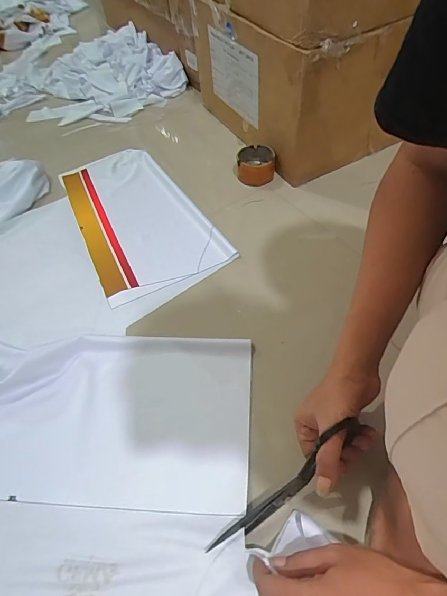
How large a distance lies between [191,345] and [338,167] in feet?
1.729

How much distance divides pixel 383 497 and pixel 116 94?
1072mm

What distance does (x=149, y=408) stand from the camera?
0.523m

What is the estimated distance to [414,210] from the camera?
0.401m

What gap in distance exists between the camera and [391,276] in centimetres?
41.8

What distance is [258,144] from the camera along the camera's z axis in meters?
0.804

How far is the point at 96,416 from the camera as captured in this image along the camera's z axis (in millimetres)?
518

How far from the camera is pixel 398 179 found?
0.404 m

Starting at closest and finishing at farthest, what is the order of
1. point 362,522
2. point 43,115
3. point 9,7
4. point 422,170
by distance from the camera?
point 422,170, point 362,522, point 43,115, point 9,7

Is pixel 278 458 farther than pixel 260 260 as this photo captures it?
No

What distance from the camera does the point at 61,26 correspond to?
126.8cm

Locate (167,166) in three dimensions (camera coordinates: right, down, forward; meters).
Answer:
(-0.157, -0.370, 1.048)

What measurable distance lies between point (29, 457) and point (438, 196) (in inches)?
22.80

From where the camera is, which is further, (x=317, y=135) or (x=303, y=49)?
(x=317, y=135)

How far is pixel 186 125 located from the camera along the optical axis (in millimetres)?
1003

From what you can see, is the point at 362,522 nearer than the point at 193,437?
Yes

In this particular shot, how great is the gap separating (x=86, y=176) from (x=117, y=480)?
640 mm

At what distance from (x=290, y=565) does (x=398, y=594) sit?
101 millimetres

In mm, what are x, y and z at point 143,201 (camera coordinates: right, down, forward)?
(-164, -199, 765)

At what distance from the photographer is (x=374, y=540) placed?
40.0cm

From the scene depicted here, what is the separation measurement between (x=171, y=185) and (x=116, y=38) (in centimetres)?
62.3

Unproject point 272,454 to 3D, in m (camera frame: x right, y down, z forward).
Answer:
(0.063, 0.200, 0.478)

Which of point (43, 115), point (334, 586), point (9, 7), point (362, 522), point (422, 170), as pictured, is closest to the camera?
point (334, 586)
